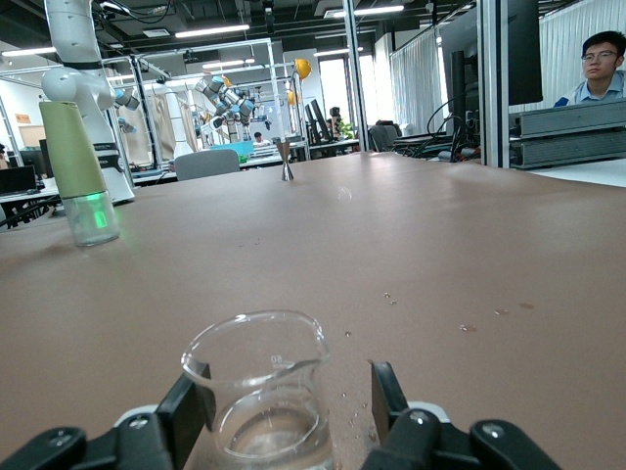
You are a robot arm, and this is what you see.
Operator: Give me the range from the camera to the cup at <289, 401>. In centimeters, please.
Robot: 21 cm
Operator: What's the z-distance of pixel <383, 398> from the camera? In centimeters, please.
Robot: 13 cm
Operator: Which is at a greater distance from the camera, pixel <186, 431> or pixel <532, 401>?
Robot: pixel <532, 401>
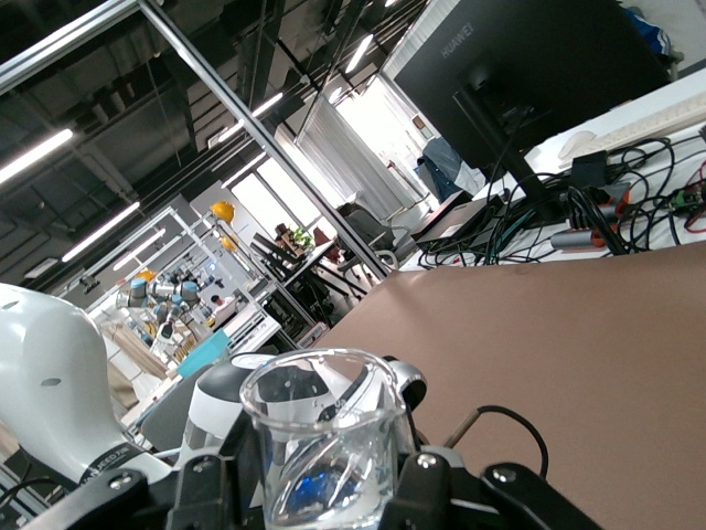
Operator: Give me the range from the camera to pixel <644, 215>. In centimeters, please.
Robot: 64 cm
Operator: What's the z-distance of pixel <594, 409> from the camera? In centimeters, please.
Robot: 42 cm
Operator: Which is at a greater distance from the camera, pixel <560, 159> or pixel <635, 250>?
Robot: pixel <560, 159>
